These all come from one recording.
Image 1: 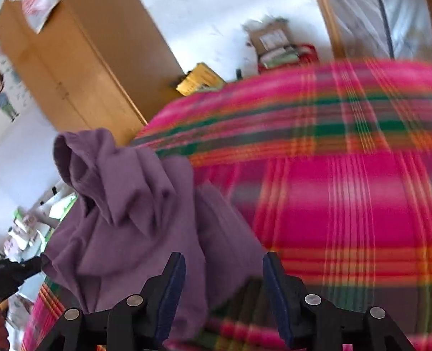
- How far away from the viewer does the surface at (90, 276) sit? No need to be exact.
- 17 cm.
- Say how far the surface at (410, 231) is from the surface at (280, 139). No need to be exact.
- 18 cm.
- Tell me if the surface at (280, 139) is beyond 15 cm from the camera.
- Yes.
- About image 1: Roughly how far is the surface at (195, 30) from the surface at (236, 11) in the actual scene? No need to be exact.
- 29 cm.
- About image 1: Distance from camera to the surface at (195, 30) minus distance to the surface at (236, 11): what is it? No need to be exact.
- 16 cm.
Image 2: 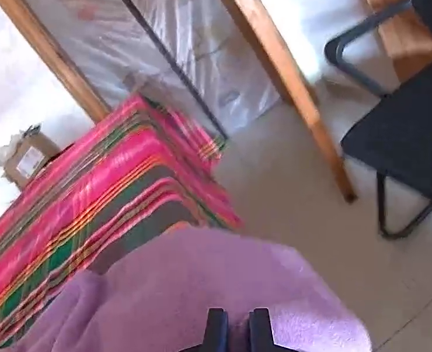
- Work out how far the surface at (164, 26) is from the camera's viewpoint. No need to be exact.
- 174 cm.
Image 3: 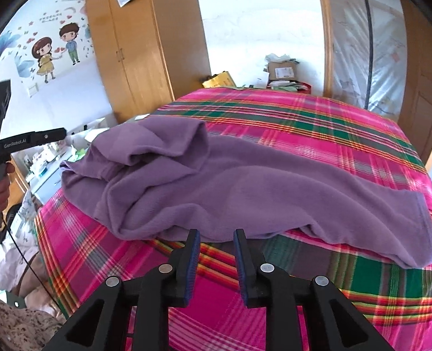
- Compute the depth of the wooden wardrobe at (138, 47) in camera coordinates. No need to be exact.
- 91 cm.
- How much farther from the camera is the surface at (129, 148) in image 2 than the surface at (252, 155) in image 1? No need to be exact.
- 17 cm.
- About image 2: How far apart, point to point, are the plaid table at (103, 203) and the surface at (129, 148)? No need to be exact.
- 10 cm.
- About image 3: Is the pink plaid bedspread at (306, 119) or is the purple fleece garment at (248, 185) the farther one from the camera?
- The pink plaid bedspread.
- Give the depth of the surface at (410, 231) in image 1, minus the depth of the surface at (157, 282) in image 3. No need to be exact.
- 4 cm.
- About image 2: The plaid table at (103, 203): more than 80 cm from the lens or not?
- No.
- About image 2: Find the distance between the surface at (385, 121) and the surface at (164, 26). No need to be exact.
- 138 cm.
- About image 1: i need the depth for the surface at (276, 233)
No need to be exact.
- 17 cm.
